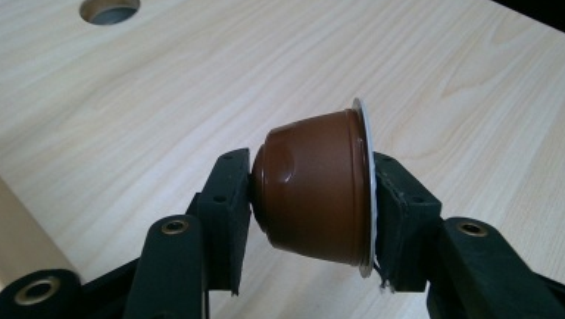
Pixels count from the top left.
The spot at pixel (503,160) and the brown coffee capsule at (312,194): which is further from the camera?
Answer: the spot at pixel (503,160)
Farther one, the spot at pixel (347,93) or the spot at pixel (41,209)?
Answer: the spot at pixel (347,93)
Judging from the image, how far is the spot at pixel (41,209) from the brown coffee capsule at (312,194)? A rough figure will do.
Answer: about 171 mm
